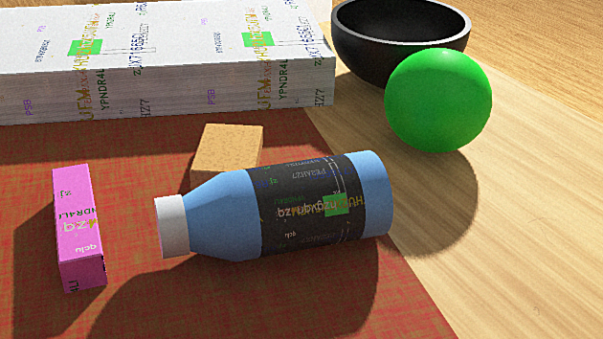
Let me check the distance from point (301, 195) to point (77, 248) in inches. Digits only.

4.3

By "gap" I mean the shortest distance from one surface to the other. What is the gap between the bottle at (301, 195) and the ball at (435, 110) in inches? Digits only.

2.0

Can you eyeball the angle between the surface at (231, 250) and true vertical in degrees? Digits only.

9

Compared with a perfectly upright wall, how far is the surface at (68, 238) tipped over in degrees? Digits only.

90

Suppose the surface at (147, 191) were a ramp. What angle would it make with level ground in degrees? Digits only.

0

